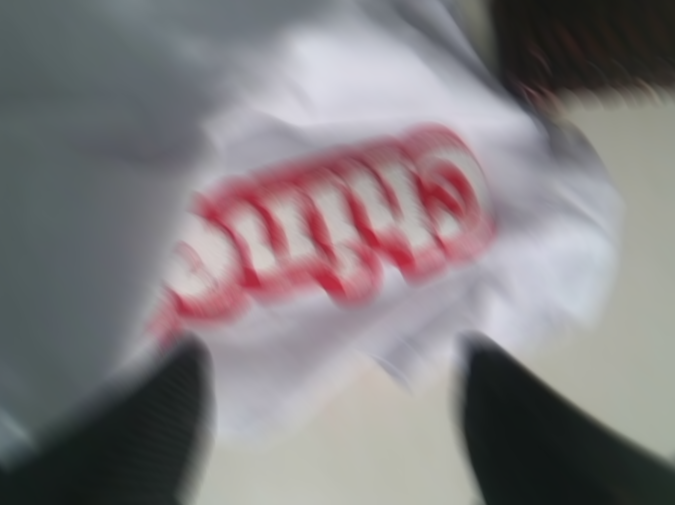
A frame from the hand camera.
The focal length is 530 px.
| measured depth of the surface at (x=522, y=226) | 383 millimetres |
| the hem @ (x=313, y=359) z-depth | 322 millimetres |
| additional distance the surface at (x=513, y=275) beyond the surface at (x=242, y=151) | 105 millimetres |
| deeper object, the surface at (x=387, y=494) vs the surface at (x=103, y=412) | the surface at (x=387, y=494) |
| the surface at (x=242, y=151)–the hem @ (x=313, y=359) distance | 129 millimetres |
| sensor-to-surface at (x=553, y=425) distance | 84 millimetres |
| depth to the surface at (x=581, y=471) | 72 millimetres |
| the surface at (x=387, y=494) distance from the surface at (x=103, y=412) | 338 millimetres |
